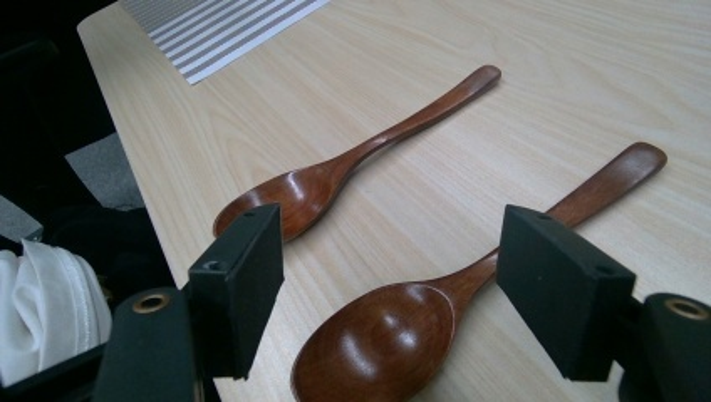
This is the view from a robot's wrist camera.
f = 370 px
Question: Is the distance from the camera to the spot at pixel (572, 270) smaller than the distance from the camera to the spot at pixel (535, 126)? Write 1 for yes and 0 for no.
Answer: 1

Question: How far does the spot at pixel (638, 228) sit from the spot at pixel (126, 79)?
Answer: 41.2 cm

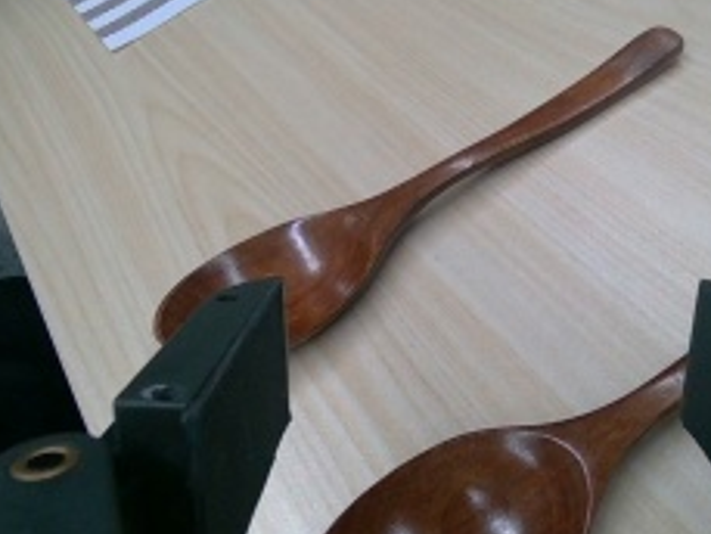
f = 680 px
Question: Is the distance from the camera to the spot at pixel (203, 386) smaller than the distance from the camera to the spot at pixel (563, 526)? Write 1 for yes and 0 for no.
Answer: 1

Question: How far does the spot at pixel (284, 29) sit from the spot at pixel (203, 386)?
Answer: 24.7 cm

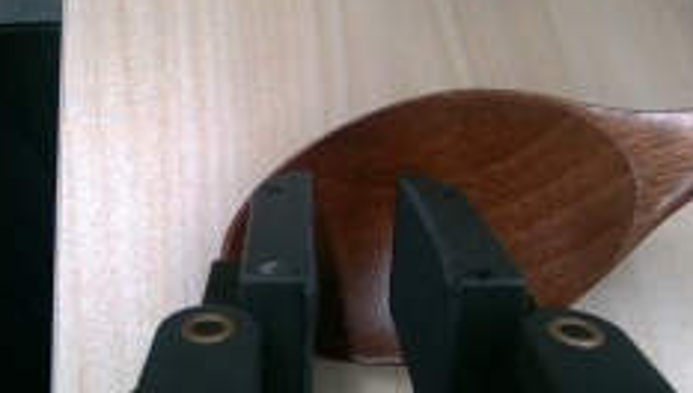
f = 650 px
Question: Is the distance from the camera to the spot at pixel (147, 168) smaller than the distance from the camera to the spot at pixel (31, 212)? Write 1 for yes and 0 for no.
Answer: 1

Question: How far does the spot at pixel (667, 117) sit from the spot at pixel (685, 165)?
Answer: 0.8 cm

